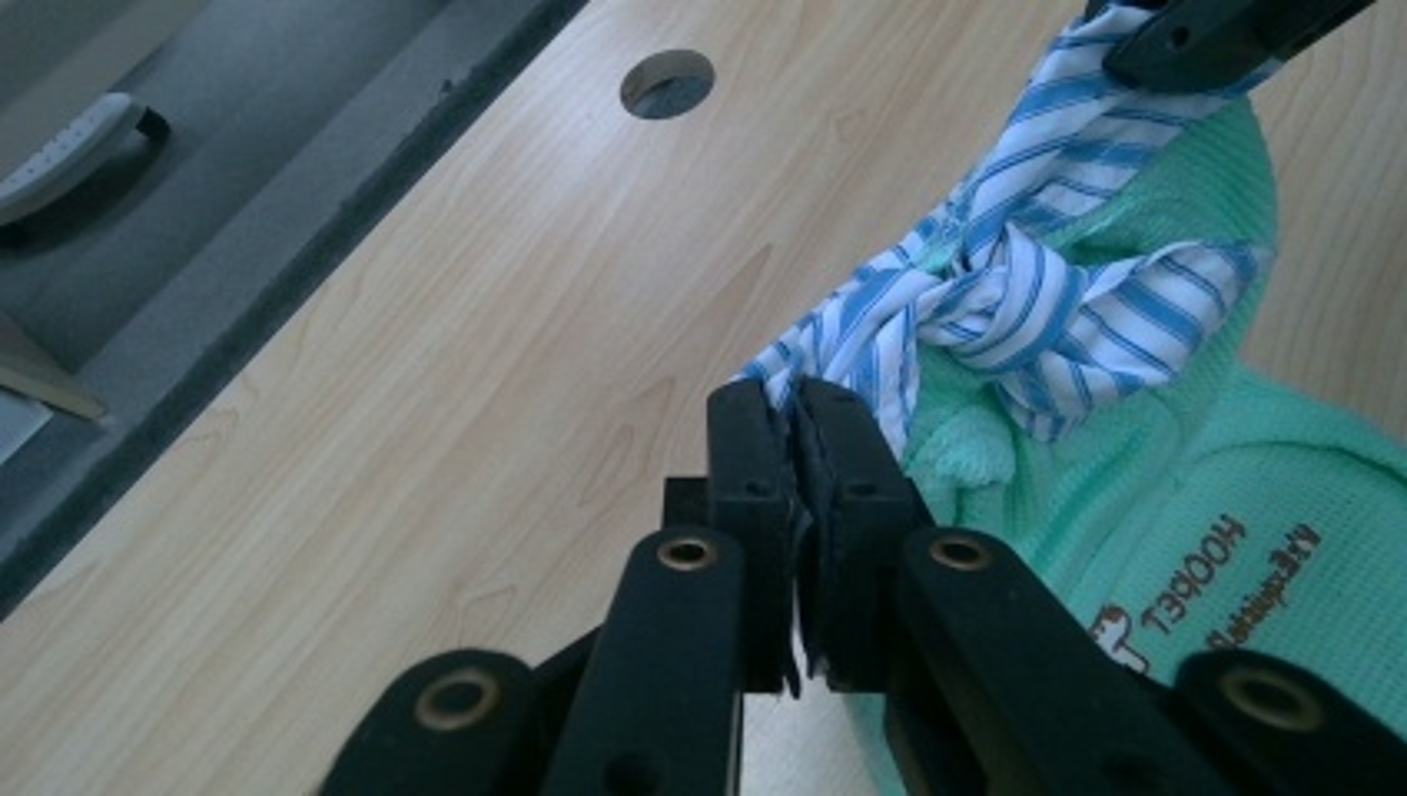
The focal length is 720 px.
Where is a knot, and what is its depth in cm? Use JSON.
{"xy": [1003, 283], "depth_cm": 10.0}
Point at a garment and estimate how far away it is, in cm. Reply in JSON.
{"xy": [1262, 499], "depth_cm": 21.6}
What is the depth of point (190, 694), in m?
0.272
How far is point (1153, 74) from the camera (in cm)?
11.8
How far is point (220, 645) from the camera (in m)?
0.278
